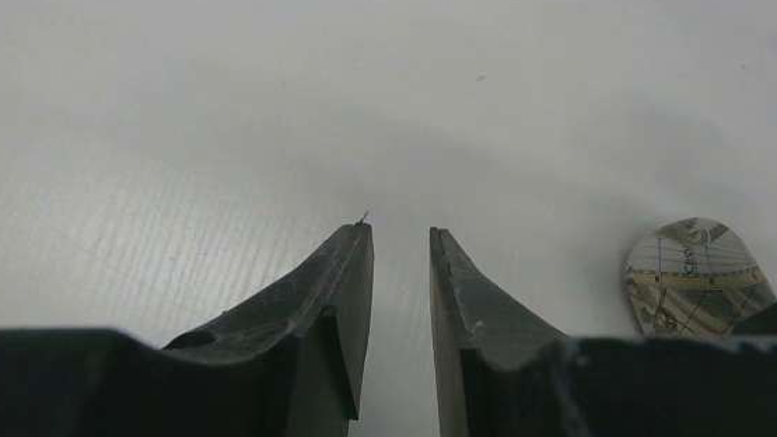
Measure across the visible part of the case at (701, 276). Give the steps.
True span ≈ 6.0 cm
Opposite edges: (633, 311), (749, 253)
Span in pixels = sqrt((749 - 633)^2 + (311 - 253)^2) = 130 px
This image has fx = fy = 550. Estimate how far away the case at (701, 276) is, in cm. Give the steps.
Depth = focal length * true span / span in pixels = 550 * 6.0 / 130 = 25.4 cm
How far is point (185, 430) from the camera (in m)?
0.043
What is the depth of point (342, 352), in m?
0.103
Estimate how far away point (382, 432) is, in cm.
21.9
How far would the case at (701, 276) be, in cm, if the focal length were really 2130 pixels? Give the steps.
Depth = focal length * true span / span in pixels = 2130 * 6.0 / 130 = 98.3 cm
